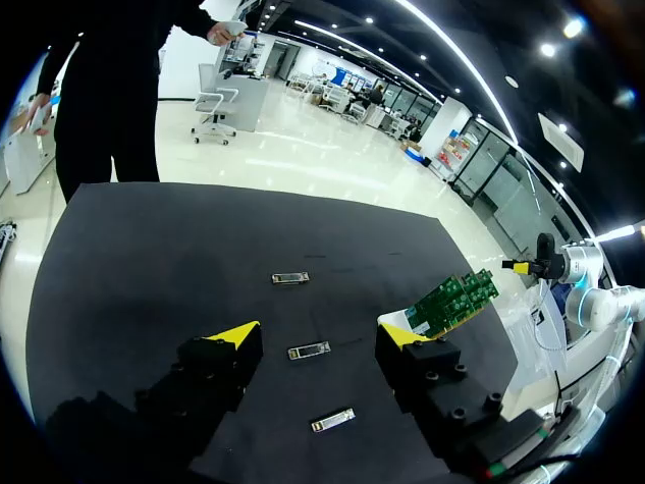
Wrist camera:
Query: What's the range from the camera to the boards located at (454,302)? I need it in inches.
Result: 10.0 inches
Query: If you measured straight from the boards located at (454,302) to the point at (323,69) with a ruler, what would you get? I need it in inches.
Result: 257.8 inches
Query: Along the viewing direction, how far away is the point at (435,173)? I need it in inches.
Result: 209.6 inches
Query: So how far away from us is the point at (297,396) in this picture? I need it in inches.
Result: 8.4 inches
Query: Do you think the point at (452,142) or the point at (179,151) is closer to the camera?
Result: the point at (179,151)
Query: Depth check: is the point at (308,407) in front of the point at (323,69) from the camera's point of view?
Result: yes
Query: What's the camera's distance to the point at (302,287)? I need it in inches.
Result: 13.1 inches
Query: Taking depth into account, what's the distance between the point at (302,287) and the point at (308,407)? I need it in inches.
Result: 7.2 inches
